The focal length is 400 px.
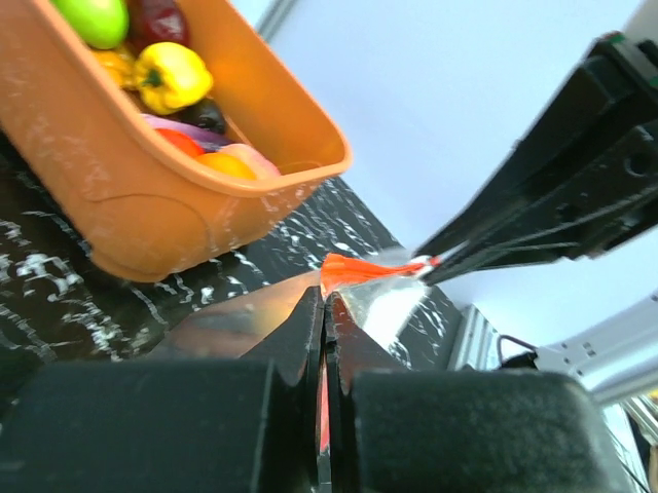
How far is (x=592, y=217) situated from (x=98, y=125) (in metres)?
0.305

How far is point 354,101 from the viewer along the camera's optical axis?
2.660ft

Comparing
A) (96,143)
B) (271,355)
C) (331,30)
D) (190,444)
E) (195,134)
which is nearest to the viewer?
(190,444)

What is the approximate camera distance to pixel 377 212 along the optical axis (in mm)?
829

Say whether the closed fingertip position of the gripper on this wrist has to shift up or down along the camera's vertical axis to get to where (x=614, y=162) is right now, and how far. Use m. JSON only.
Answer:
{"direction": "up", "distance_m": 0.052}

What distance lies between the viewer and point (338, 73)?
0.806m

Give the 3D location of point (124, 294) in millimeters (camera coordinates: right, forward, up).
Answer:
(-187, 363, -40)

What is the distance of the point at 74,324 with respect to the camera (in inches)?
12.58

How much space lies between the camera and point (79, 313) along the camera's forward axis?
327 millimetres

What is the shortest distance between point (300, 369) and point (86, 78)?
27.3 centimetres

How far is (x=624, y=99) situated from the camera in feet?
0.488

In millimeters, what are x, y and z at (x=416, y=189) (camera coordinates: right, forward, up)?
(177, 821, 124)

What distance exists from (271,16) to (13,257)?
70.3 cm

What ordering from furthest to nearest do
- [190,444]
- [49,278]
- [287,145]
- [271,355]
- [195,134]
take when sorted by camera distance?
[287,145], [195,134], [49,278], [271,355], [190,444]

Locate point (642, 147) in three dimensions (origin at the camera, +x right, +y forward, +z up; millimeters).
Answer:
(110, 140, 36)

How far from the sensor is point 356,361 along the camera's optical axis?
0.281 ft

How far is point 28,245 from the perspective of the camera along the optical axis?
332 mm

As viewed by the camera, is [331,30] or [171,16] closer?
[171,16]

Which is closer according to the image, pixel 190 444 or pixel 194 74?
pixel 190 444

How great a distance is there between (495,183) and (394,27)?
0.666m

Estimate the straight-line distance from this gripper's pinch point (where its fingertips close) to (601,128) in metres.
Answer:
0.133

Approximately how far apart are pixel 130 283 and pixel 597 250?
0.367 metres

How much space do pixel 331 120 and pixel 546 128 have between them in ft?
1.093

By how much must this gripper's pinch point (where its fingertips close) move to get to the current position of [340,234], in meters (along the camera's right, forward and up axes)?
(0.019, 0.528, 0.045)

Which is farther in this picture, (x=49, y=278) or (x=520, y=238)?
(x=49, y=278)

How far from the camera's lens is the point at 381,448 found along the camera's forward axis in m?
0.031

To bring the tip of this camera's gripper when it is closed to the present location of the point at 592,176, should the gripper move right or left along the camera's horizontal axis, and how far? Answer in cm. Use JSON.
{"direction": "right", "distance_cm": 10.6}
